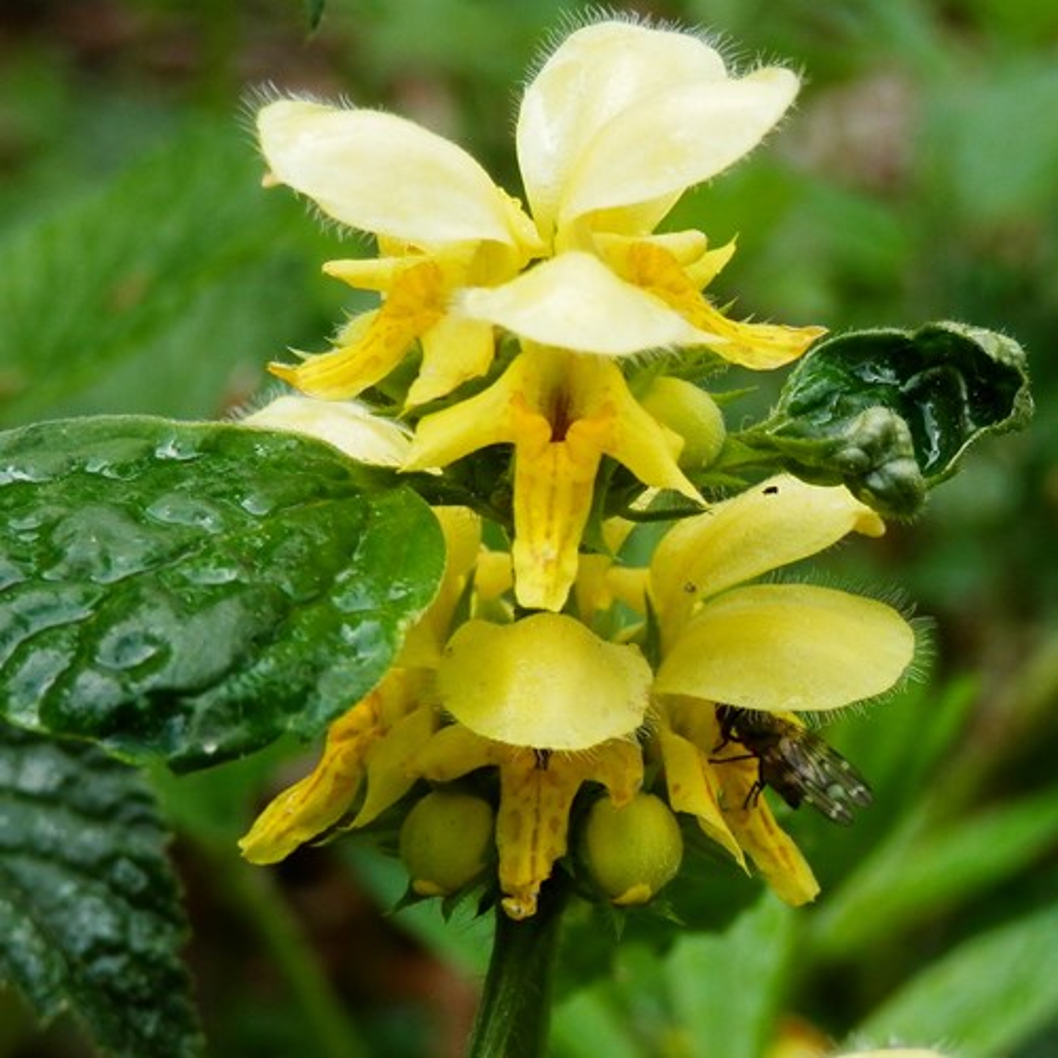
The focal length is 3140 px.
Say the depth of the yellow flower petal at (553, 455).

147 mm

Camera distance of the flower cluster at (559, 428)?

148 mm

Along the viewing direction, how far away is the green leaf at (896, 409)?

149 mm

Any idea how far the yellow flower petal at (553, 455) is from the green leaf at (896, 409)?

17 mm

How far does the camera sit from the spot at (384, 176)?

148 mm

Would you say the spot at (229, 733) lies more than 200 mm from where the camera is?

No

